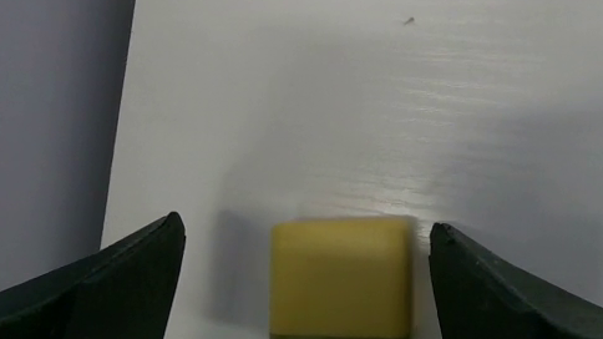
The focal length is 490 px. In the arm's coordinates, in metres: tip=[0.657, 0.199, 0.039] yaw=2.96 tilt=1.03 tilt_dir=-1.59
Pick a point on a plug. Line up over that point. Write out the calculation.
Plug: pixel (340, 297)
Where the gripper would land: (306, 231)
Offset right in the picture: about 0.013 m
Offset up in the picture: about -0.018 m
Picture right, in the arm's axes = (cos(yaw), sin(yaw)) = (cos(2.96), sin(2.96)) = (-0.984, 0.181)
Picture up, in the arm's axes = (-sin(yaw), cos(yaw)) = (-0.181, -0.984)
Move = offset right * picture right + offset up * picture up = 0.013 * (-0.984, 0.181) + (-0.018) * (-0.181, -0.984) = (-0.010, 0.020) m
Goal = tip + move = (0.657, 0.199) + (-0.010, 0.020) = (0.647, 0.219) m
Distance to move = sqrt((-0.010)^2 + 0.020^2) = 0.022 m
Lined up already (within 0.02 m)? 0.022 >= 0.02, so no
